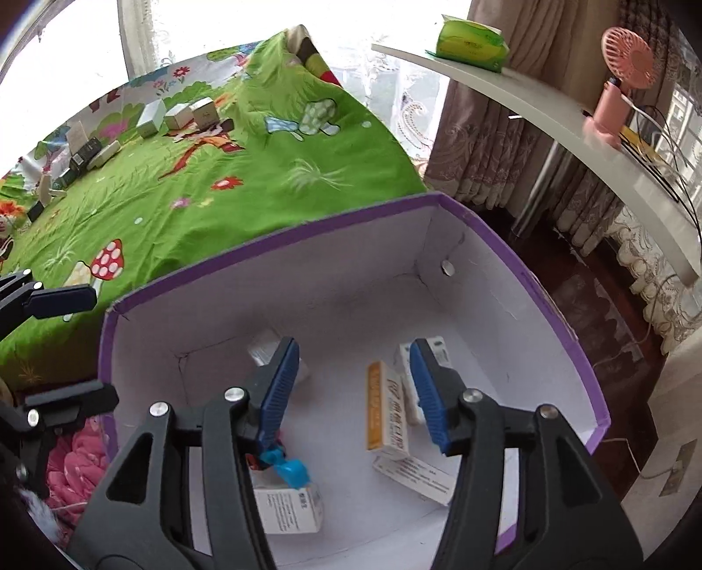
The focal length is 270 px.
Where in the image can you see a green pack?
(472,42)

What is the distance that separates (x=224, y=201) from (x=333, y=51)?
598 mm

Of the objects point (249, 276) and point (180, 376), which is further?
point (180, 376)

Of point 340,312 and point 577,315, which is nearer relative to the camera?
point 340,312

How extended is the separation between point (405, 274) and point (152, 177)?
0.350 meters

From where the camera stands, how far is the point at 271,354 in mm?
209

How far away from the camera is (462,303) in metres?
0.255

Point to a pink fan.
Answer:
(622, 79)

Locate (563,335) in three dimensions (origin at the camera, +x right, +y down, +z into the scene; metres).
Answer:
(0.150, 0.045, 0.149)

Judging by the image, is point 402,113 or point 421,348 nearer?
point 421,348

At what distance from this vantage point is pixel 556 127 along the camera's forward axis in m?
0.184

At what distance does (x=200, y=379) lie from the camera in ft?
0.737

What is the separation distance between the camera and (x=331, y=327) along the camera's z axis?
268mm

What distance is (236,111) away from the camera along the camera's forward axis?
0.346 metres

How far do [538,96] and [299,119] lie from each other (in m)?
0.348

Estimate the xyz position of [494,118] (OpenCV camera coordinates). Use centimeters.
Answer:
(46.4, -51.6, 70.5)

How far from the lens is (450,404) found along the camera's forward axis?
0.071 meters

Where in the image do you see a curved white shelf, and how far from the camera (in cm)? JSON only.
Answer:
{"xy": [548, 109], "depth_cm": 21.3}

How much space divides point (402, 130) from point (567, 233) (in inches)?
37.91

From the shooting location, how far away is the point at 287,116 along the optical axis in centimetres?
30.5

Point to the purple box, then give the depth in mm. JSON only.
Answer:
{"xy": [272, 241], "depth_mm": 187}
